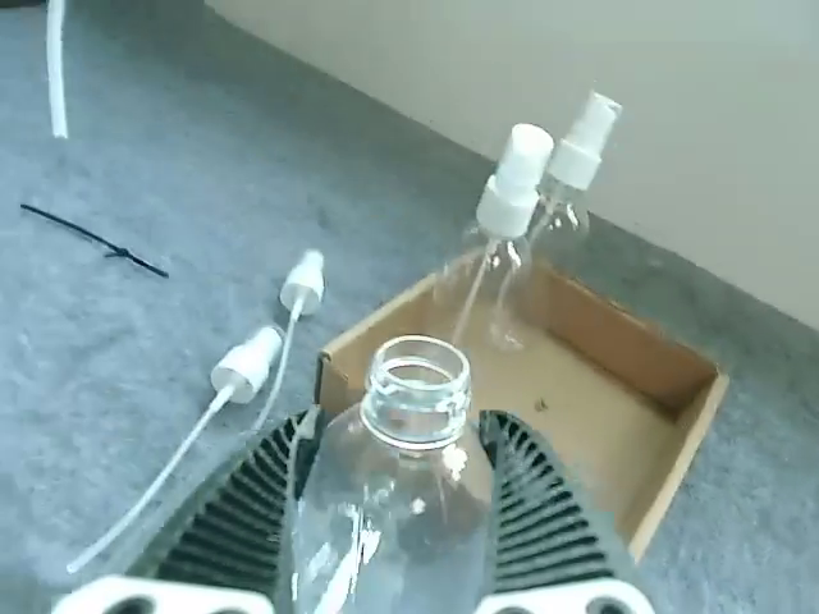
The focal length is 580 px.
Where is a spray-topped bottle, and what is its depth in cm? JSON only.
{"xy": [558, 230], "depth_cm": 29.3}
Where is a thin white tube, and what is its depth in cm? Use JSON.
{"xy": [225, 393], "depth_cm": 26.9}
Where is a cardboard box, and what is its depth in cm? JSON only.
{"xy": [621, 397], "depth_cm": 33.2}
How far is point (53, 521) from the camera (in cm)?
22.3
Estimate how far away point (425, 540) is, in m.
0.109
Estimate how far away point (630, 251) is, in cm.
45.4
